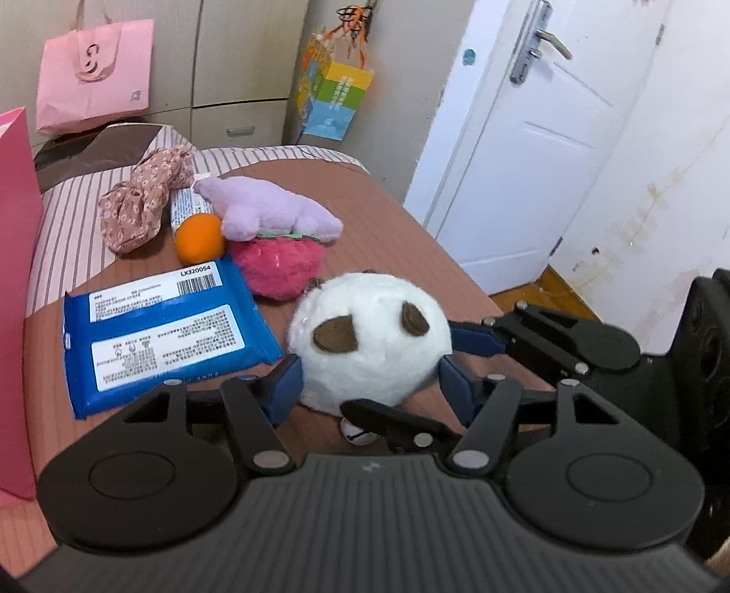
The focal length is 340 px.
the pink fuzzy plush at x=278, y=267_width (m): 0.055
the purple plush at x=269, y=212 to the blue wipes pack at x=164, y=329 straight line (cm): 9.9
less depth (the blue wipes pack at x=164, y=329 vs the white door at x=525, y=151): blue wipes pack
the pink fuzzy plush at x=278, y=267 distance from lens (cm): 20.4
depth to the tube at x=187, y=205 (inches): 9.5
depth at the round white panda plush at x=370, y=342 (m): 0.138
